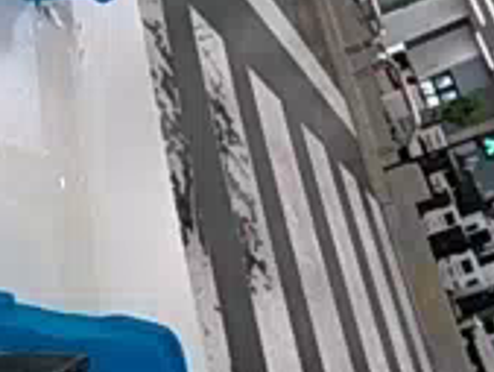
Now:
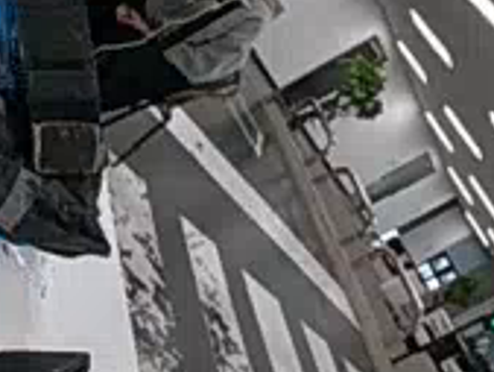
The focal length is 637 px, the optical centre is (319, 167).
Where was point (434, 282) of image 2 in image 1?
[434, 99]
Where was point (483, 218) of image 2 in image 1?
[493, 40]
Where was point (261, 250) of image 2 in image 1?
[267, 50]
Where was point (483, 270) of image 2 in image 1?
[484, 93]
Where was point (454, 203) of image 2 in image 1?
[465, 22]
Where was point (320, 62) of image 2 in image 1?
out of view
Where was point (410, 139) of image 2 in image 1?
out of view
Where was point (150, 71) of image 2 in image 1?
out of view
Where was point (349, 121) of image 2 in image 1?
out of view
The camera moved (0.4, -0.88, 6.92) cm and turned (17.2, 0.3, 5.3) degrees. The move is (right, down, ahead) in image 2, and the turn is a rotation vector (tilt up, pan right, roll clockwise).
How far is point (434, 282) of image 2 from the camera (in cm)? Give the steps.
In image 1: (434, 99)
Lens distortion: small
With the camera's turn undone = (434, 99) rotated by (-17.2, -0.3, -5.3) degrees = (434, 281)
Shift in y = 281 − 282 = -1 px, too small to triangulate
Depth by eye ≈ 772.7 cm
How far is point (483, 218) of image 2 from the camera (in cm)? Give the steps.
In image 1: (493, 40)
Lens distortion: small
With the camera's turn undone = (493, 40) rotated by (-17.2, -0.3, -5.3) degrees = (483, 218)
Shift in x = 483 − 483 = 0 px, too small to triangulate
Depth by eye ≈ 771.1 cm
